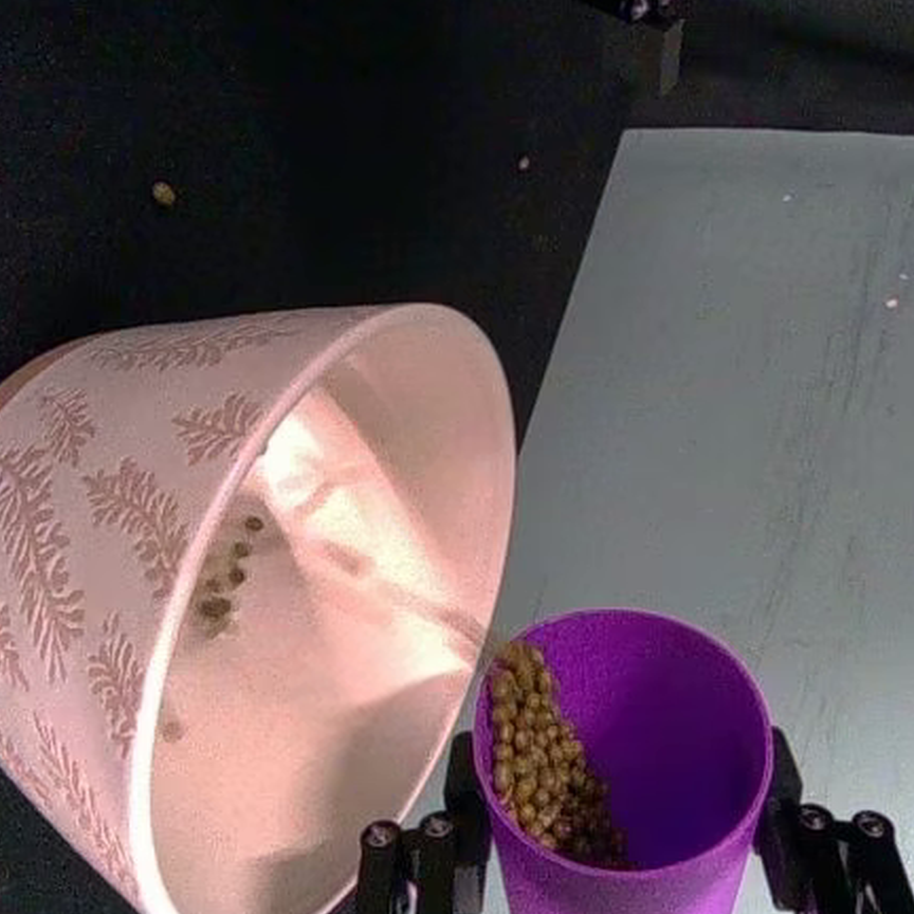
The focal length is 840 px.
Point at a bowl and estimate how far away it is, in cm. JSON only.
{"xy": [60, 513], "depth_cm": 13.3}
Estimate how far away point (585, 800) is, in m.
0.166
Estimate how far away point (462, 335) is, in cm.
17.9
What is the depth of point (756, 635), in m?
0.687
